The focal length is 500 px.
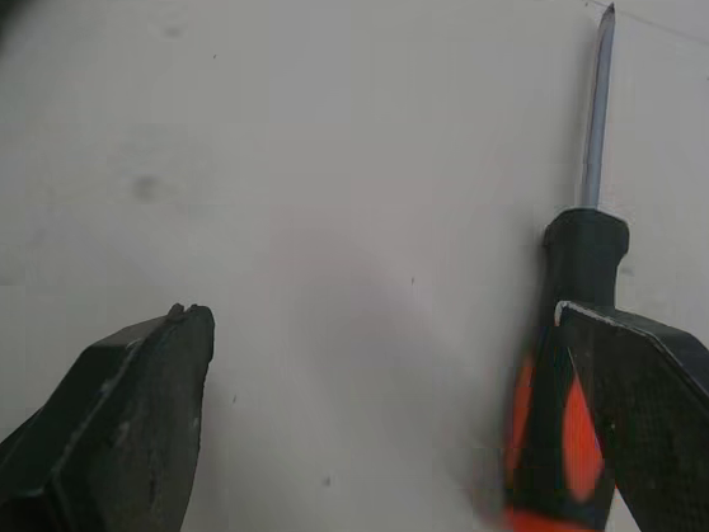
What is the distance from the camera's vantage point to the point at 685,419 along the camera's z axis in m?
0.063

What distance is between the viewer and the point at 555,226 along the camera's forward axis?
0.145 metres

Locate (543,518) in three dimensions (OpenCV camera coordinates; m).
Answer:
(0.039, 0.052, 0.101)

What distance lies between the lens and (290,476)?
10.9cm

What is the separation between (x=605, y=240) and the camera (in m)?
0.134

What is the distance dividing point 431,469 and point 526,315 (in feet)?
0.162

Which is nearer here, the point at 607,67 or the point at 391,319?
the point at 391,319

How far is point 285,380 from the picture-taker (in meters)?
0.118

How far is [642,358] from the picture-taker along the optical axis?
0.072m

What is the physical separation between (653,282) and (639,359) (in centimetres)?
9.5

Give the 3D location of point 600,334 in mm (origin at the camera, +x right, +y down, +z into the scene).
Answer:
(42, 12, 85)

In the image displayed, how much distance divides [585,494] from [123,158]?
0.454 feet

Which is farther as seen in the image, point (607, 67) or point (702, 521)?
point (607, 67)

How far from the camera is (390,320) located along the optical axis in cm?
12.9

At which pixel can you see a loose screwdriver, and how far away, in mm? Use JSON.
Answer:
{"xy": [582, 255], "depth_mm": 132}

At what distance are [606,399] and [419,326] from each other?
0.055 m

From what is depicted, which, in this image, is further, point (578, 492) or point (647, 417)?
point (578, 492)

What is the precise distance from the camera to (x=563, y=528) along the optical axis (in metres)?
0.100
